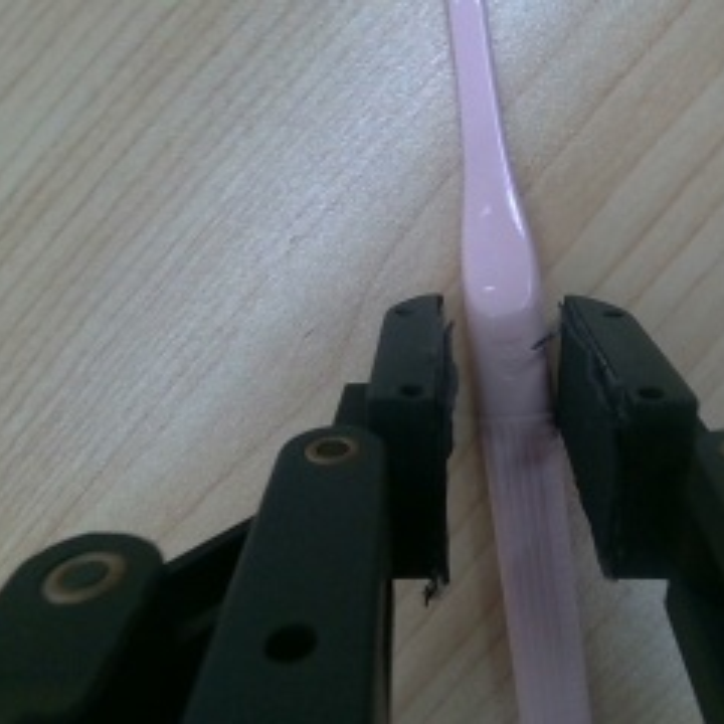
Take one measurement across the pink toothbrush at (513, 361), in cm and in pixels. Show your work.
True size ≈ 1.1 cm
Edge pixels: (474, 367), (545, 358)
Apparent size = √((545 - 474)² + (367 - 358)²) = 72 px
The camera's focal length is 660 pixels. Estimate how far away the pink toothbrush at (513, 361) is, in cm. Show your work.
Distance = focal length · true size / apparent size = 660 · 1.1 / 72 = 10.1 cm
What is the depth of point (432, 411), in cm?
7.4
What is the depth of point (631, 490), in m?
0.077
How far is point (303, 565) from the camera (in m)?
0.058
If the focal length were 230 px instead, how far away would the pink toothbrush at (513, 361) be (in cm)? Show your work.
Distance = focal length · true size / apparent size = 230 · 1.1 / 72 = 3.5 cm
